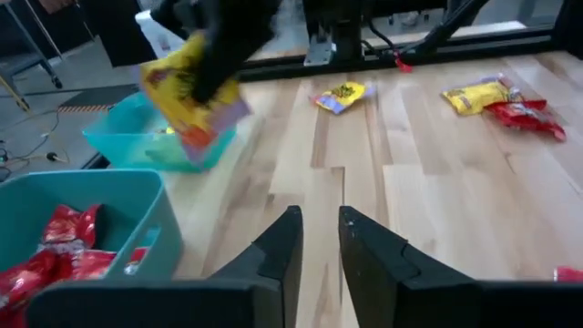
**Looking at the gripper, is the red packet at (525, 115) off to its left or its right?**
right

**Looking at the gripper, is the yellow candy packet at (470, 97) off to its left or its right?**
right

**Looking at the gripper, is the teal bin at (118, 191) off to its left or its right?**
left

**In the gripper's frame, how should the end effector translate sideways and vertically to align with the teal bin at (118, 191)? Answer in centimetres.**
left: 19.0, down: 7.1

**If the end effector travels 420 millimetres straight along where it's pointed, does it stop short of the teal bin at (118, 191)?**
no

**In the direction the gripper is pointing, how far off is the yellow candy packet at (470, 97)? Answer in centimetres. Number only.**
32.2

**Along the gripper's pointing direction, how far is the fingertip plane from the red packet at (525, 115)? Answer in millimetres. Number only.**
253

